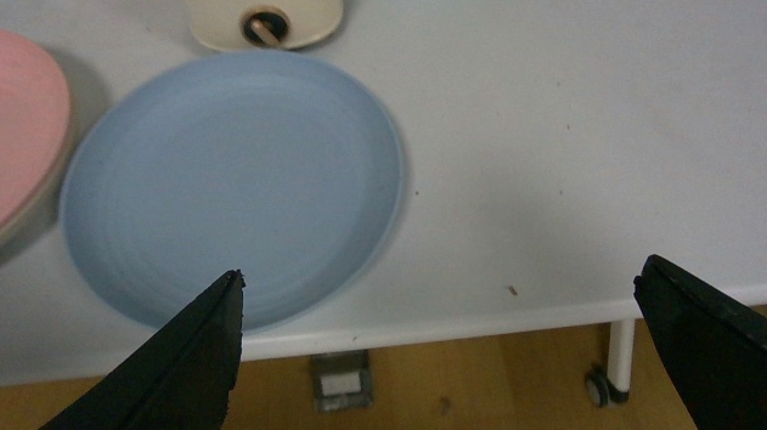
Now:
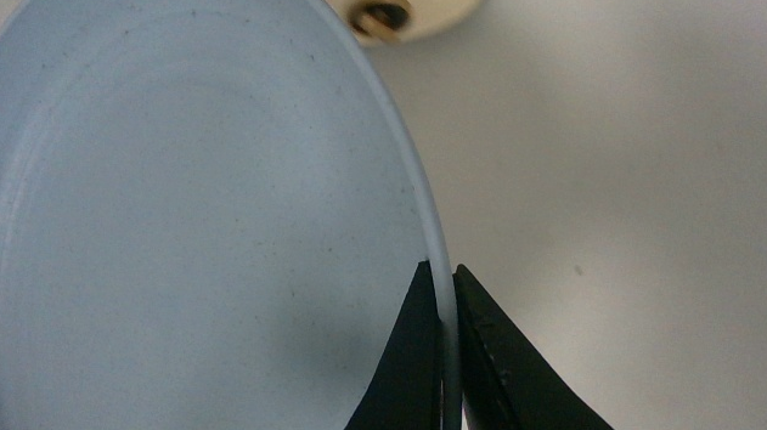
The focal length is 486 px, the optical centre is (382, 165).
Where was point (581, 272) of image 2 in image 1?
[418, 191]
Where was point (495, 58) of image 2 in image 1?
[349, 64]
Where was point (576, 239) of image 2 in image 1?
[413, 171]
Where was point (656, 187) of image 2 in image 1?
[462, 137]
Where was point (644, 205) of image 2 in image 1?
[456, 148]
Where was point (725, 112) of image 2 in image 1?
[497, 95]
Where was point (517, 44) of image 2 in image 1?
[364, 56]
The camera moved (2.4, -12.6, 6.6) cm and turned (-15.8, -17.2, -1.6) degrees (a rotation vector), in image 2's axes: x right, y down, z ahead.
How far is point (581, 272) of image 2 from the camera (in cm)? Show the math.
Same point in image 1: (418, 191)
Lens distortion: small
With the camera's turn undone = (418, 191) rotated by (15.8, 17.2, 1.6) degrees = (578, 54)
Parallax in y = 54 − 272 = -218 px
Pixels from centre = 54 − 165 = -111 px
Depth = (focal length × move down − pixels from centre × move ahead) / parallax = (486 × (-12.6) − (-111) × 6.6) / (-218) = (-6123.6 − (-732.6)) / (-218) = -5391 / (-218) = 24.7 cm
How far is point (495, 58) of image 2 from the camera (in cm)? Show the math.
Same point in image 1: (349, 64)
Lens distortion: small
With the camera's turn undone = (349, 64) rotated by (15.8, 17.2, 1.6) degrees = (508, -93)
Parallax in y = -93 − 58 = -151 px
Pixels from centre = -93 − 165 = -258 px
Depth = (focal length × move down − pixels from centre × move ahead) / parallax = (486 × (-12.6) − (-258) × 6.6) / (-151) = (-6123.6 − (-1702.8)) / (-151) = -4420.8 / (-151) = 29.3 cm
